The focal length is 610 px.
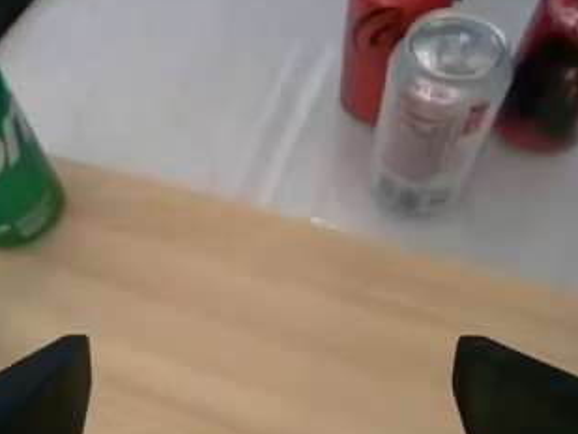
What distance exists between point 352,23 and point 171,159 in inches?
6.53

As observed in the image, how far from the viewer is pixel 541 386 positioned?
0.282 ft

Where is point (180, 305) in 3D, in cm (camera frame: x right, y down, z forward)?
(-6.4, 5.2, 34.8)

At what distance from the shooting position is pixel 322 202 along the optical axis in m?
0.45

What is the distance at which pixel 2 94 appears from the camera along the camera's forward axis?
0.30 metres

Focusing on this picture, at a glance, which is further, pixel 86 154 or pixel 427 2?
pixel 86 154

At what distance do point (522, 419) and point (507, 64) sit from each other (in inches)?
12.12

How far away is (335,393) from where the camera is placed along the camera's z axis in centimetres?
32.1

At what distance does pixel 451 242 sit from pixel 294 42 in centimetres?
23.1

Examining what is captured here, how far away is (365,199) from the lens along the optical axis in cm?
45.6

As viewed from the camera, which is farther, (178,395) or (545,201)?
(545,201)

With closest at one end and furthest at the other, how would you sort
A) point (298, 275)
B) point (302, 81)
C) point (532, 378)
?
point (532, 378) < point (298, 275) < point (302, 81)

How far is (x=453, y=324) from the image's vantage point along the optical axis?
0.35 meters

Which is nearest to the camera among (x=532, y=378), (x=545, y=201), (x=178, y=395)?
(x=532, y=378)

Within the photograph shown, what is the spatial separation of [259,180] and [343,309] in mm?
150

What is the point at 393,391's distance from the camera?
32.3 cm

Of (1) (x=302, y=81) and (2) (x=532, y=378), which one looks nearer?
(2) (x=532, y=378)

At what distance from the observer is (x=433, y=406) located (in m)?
0.32

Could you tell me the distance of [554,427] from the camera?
0.08m

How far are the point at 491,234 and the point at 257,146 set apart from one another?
181 millimetres

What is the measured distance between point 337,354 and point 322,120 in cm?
22.4

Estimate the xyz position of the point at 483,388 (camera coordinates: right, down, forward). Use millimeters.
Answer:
(30, 27, 98)

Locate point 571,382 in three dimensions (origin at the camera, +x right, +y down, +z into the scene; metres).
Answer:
(0.038, 0.023, 0.088)
